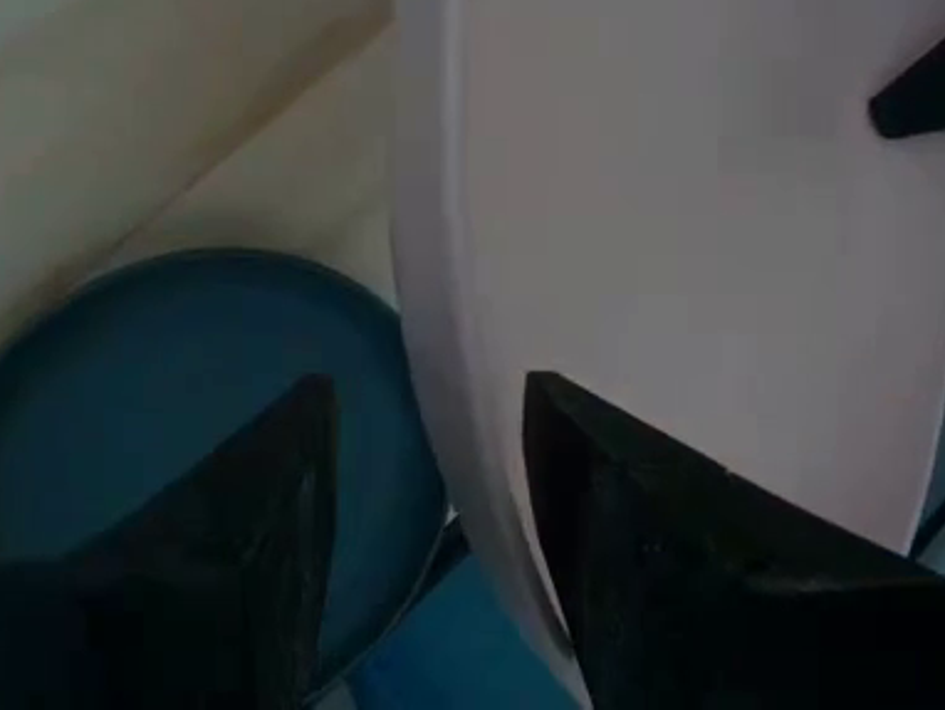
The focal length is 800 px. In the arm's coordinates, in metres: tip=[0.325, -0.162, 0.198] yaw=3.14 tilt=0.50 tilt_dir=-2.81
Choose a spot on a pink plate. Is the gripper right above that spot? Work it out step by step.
Pink plate: at (676, 241)
Where the gripper would land: (441, 413)
Offset right in the picture: about 0.079 m
Offset up in the picture: about 0.013 m
Picture right, in the arm's axes = (cos(yaw), sin(yaw)) = (cos(3.14), sin(3.14)) = (-1.000, 0.002)
Picture up, in the arm's axes = (-sin(yaw), cos(yaw)) = (-0.002, -1.000)
Move = offset right * picture right + offset up * picture up = 0.079 * (-1.000, 0.002) + 0.013 * (-0.002, -1.000) = (-0.079, -0.013) m
Target = tip + move = (0.325, -0.162) + (-0.079, -0.013) = (0.246, -0.175) m
Length of the move = sqrt((-0.079)^2 + (-0.013)^2) = 0.080 m
Lined up (within 0.02 m)? 0.080 >= 0.02, so no
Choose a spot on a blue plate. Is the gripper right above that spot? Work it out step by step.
Blue plate: at (149, 367)
Where the gripper would land: (441, 413)
Offset right in the picture: about 0.000 m
Offset up in the picture: about -0.050 m, after correcting for the viewing angle (in raw pixels, the point is above the landing spot)
Picture right, in the arm's axes = (cos(yaw), sin(yaw)) = (cos(3.14), sin(3.14)) = (-1.000, 0.002)
Picture up, in the arm's axes = (-sin(yaw), cos(yaw)) = (-0.002, -1.000)
Move = offset right * picture right + offset up * picture up = 0.000 * (-1.000, 0.002) + (-0.050) * (-0.002, -1.000) = (0.000, 0.050) m
Target = tip + move = (0.325, -0.162) + (0.000, 0.050) = (0.325, -0.112) m
Length of the move = sqrt(0.000^2 + 0.050^2) = 0.050 m
Lined up (within 0.02 m)? 0.050 >= 0.02, so no
